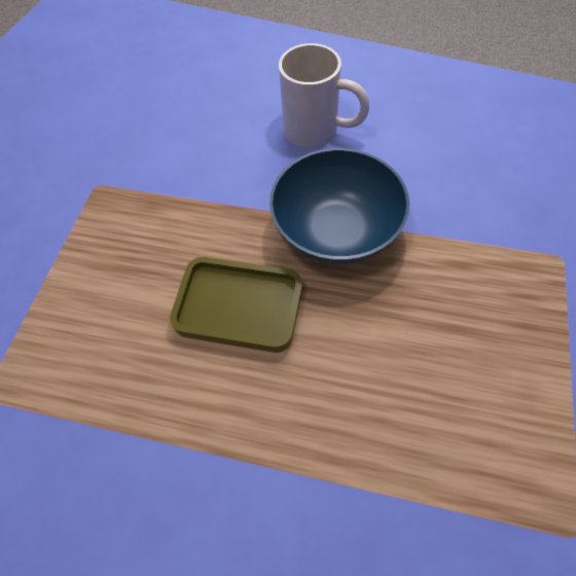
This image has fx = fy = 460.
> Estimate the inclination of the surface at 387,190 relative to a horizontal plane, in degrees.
60
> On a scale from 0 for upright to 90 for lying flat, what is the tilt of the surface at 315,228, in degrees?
89
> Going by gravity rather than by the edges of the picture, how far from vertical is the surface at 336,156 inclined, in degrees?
14
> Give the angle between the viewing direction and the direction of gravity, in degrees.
28
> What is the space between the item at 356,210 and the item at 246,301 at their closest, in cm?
2
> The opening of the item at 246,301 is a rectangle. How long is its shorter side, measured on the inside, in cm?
7
